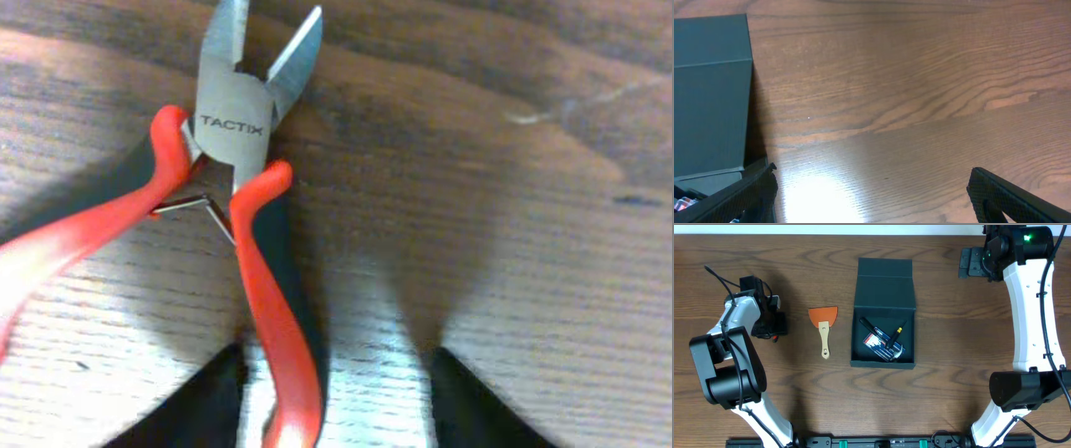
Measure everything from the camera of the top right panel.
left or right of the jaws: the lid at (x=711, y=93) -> Left
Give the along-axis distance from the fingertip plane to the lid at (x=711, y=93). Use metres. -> Approx. 0.22m
